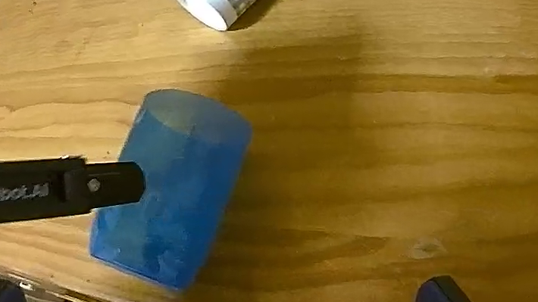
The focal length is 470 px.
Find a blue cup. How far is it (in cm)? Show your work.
Location: (188, 143)
Edge pixels: (136, 275), (206, 98)
Span in the image = sqrt((206 - 136)^2 + (275 - 98)^2) = 190 px
Actual span ≈ 9.9 cm
Depth = focal length * actual span / span in the image = 470 * 9.9 / 190 = 24.5 cm
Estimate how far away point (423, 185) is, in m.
0.242
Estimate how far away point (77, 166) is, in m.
0.150
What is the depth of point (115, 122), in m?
0.352
